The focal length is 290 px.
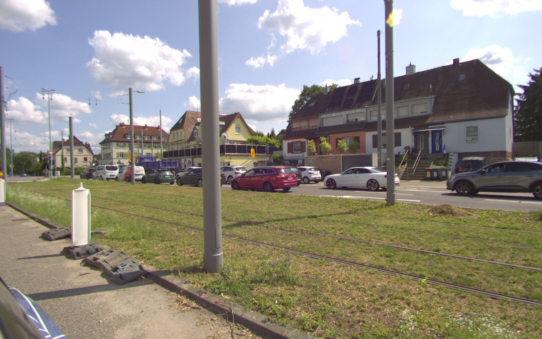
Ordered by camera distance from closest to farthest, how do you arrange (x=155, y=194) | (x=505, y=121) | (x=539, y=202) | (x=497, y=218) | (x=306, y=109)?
(x=497, y=218), (x=539, y=202), (x=155, y=194), (x=505, y=121), (x=306, y=109)

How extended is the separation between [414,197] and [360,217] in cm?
531

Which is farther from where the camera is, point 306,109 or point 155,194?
point 306,109

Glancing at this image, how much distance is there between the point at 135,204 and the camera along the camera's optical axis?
44.8 feet

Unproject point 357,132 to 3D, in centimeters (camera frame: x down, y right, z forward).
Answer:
(-391, 933, 3140)

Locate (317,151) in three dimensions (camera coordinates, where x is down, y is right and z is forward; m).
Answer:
(-2.18, 5.60, 35.07)

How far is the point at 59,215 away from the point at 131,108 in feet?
62.6

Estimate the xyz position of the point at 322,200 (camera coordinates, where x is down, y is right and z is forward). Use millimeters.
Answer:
(1287, 2225, 12472)

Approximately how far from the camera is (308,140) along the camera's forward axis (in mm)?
35538

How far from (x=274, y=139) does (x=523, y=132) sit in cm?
5063

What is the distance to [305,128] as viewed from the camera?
36.9m

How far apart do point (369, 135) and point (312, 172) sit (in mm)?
10067

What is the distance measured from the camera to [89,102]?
23932 millimetres

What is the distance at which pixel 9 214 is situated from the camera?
10.4 meters

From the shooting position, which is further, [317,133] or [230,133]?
[230,133]

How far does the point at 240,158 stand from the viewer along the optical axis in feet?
130

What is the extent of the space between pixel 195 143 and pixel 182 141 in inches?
189

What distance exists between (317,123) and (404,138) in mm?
10571

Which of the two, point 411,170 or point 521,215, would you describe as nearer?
point 521,215

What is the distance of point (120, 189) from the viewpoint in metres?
23.2

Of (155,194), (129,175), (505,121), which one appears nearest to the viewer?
(155,194)

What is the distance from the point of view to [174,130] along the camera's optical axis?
5777 centimetres

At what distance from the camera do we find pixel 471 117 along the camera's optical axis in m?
24.7
